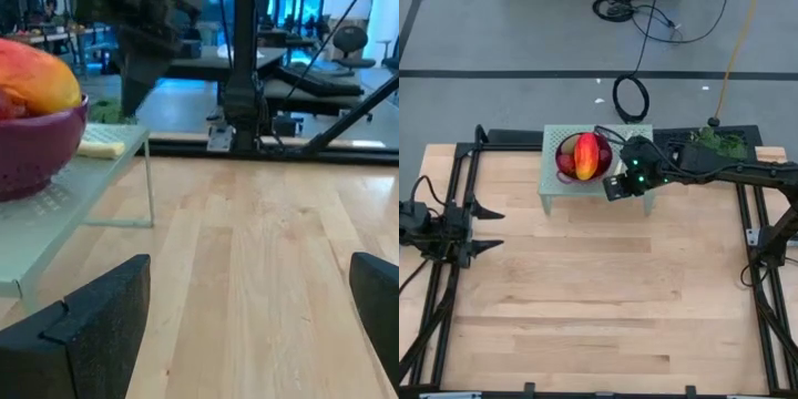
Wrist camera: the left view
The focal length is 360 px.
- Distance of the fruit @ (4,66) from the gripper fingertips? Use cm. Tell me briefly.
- The fruit @ (4,66) is 23.6 cm away.
